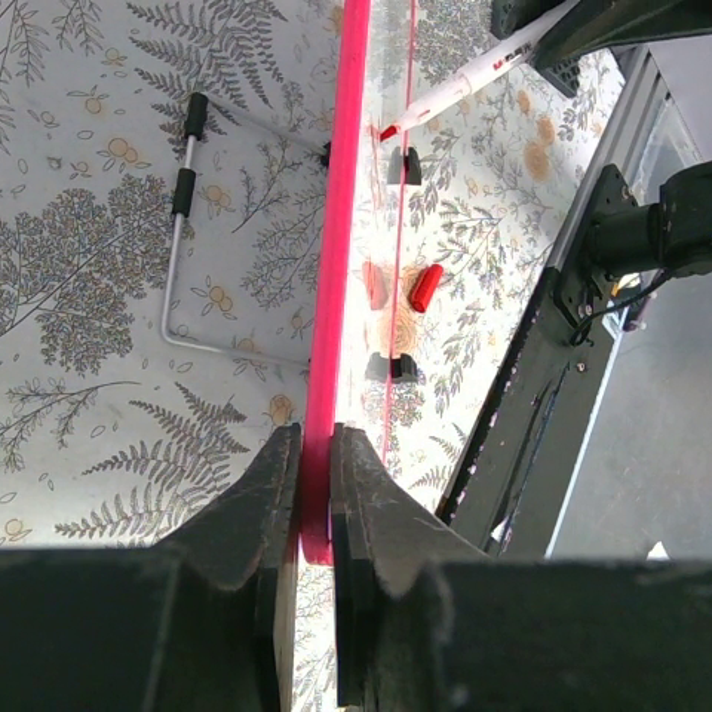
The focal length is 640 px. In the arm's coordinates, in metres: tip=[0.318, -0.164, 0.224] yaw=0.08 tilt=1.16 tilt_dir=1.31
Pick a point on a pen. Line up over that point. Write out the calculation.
Pen: pixel (488, 67)
Spot straight below the gripper: (67, 456)
Gap right in the image ≈ 0.073 m
Gap up in the image ≈ 0.131 m
Image right, in the arm's axes = (cos(yaw), sin(yaw)) = (cos(0.08), sin(0.08)) = (0.997, 0.080)
Image up, in the arm's axes = (-sin(yaw), cos(yaw)) = (-0.080, 0.997)
Move = gap right * image right + gap up * image up = 0.073 * (0.997, 0.080) + 0.131 * (-0.080, 0.997) = (0.062, 0.136) m
New position = tip + move = (0.318, -0.164) + (0.062, 0.136) = (0.380, -0.028) m
Distance to move = sqrt(0.062^2 + 0.136^2) = 0.149 m
Lined up to begin with (within 0.02 m)? 0.149 >= 0.02, so no
